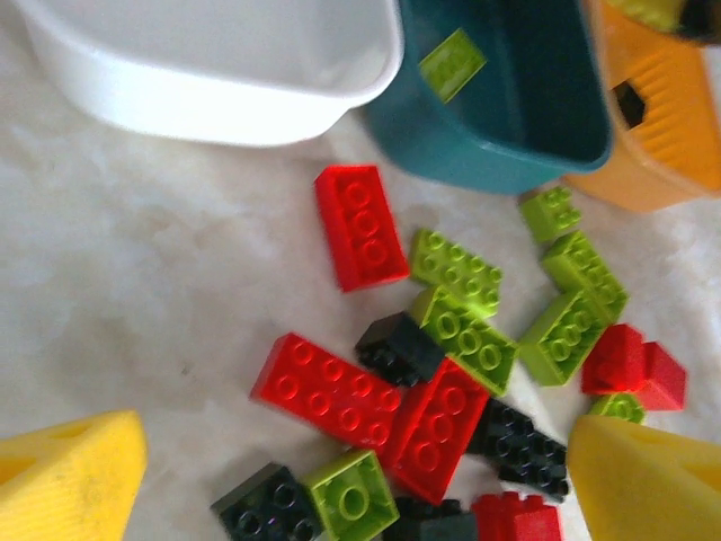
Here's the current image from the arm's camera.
Turning the picture 90 degrees anticlockwise into portrait, which half would hold the white tub at [108, 67], the top or bottom? bottom
Moving the white tub at [108, 67] away from the photo's centre by pushing: which side is the pusher on, right or left? right
If pixels are streamed from the bottom row upward, does the red lego at [368, 258] arrive before the lime-green plastic brick at [349, 489]? no
To put the dark teal tub at [526, 123] at the image centre by sliding the object itself, should it move left or right? left
